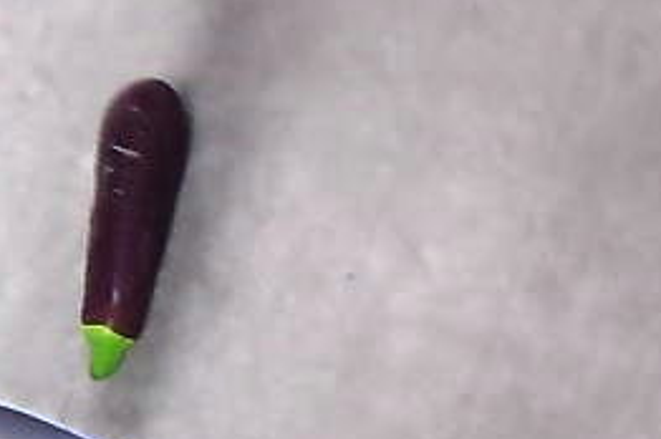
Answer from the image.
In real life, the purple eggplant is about seven inches long.
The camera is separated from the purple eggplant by twenty-five inches.
